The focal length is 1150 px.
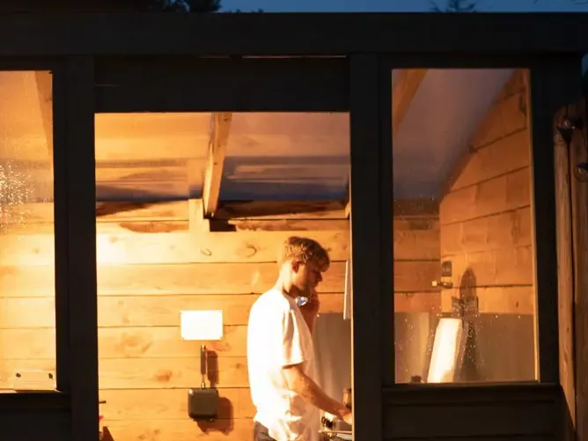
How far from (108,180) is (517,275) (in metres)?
2.62

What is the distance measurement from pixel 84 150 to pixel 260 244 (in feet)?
7.64

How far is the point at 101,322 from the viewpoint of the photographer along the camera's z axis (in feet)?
21.5

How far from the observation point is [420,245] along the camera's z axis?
15.7 ft

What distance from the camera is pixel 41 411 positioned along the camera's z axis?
455 centimetres

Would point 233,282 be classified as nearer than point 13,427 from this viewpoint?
No

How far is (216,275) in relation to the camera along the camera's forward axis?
6.71 m

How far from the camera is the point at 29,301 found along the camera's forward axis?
4.60 metres

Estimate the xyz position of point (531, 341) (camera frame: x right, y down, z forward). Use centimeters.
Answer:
(98, 51, 487)

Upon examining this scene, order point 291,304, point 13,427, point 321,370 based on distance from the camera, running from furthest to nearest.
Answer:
point 321,370 > point 291,304 > point 13,427

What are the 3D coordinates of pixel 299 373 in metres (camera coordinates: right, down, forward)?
(0.02, 0.70, 5.26)

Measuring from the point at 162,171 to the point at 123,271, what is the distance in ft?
2.15

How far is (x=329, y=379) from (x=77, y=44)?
9.02 ft

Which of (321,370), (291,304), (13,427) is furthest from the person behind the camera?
(321,370)

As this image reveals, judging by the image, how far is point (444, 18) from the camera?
15.9 ft

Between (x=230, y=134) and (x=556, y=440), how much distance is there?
215 cm

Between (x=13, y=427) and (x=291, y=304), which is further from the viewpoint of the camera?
(x=291, y=304)

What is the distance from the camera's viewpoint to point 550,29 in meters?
4.87

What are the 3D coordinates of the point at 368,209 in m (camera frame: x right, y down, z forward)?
(0.30, -0.04, 4.73)

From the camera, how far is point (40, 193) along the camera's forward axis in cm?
466

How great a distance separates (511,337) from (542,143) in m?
0.82

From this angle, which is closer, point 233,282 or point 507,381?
point 507,381

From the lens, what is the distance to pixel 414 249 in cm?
479
